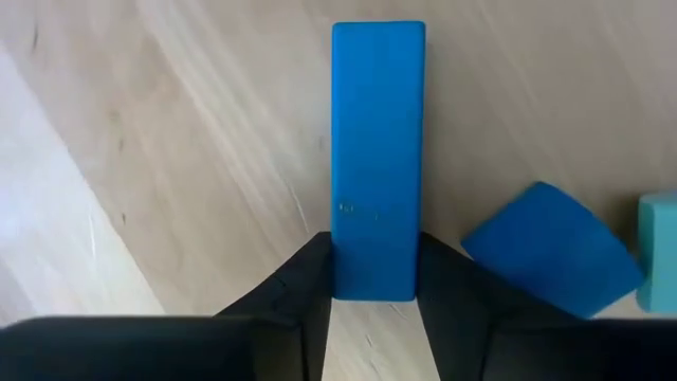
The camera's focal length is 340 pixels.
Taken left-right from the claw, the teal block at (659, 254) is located 6.5cm to the right.
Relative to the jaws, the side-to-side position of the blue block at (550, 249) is 4.0cm to the right.
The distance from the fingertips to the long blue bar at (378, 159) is 3.5cm.
